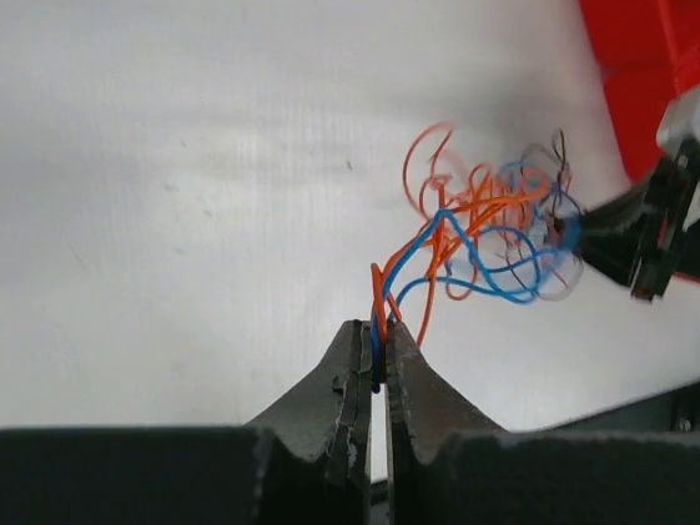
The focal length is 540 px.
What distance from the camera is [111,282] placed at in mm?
337

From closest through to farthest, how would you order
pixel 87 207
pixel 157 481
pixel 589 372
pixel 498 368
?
pixel 157 481
pixel 87 207
pixel 498 368
pixel 589 372

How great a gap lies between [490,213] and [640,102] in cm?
16.3

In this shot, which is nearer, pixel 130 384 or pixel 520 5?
pixel 130 384

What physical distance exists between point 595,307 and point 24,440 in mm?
568

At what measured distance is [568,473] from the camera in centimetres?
3.0

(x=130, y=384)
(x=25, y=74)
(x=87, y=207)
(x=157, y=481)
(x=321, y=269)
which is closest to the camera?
(x=157, y=481)

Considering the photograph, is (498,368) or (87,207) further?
(498,368)

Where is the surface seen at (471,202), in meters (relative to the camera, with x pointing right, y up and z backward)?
(0.098, 0.048, -0.431)

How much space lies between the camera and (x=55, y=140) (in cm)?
30.6

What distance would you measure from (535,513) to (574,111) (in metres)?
0.489

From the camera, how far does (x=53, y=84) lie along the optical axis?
299 millimetres

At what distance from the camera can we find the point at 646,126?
448mm

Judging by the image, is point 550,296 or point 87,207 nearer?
point 87,207

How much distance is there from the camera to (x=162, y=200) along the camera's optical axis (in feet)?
1.107

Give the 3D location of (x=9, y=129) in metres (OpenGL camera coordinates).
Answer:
(-0.179, 0.070, -0.296)

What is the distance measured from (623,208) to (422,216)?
147mm

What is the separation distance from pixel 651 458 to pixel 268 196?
1.133 ft

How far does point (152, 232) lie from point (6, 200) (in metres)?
0.076

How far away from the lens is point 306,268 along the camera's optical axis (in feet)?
1.273

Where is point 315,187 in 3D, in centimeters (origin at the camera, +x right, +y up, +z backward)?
(-2.3, 5.1, -37.6)

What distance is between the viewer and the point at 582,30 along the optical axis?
44.0 cm

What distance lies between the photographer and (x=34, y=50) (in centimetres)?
29.2
